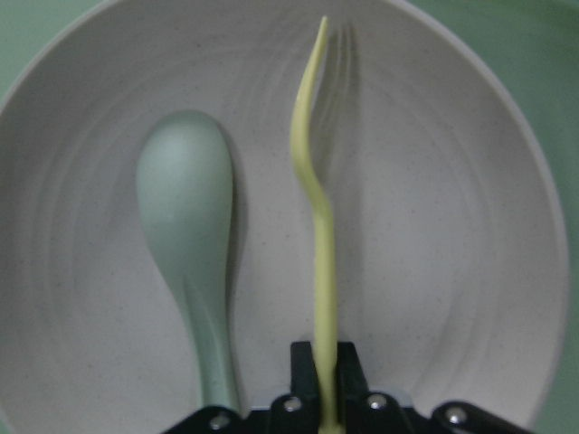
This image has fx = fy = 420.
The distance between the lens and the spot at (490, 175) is 0.138 metres.
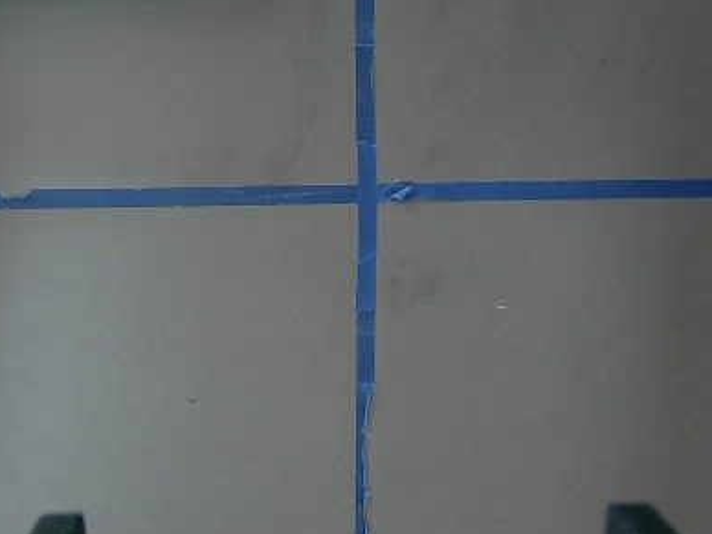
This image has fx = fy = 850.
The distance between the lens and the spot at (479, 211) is 0.453 metres.
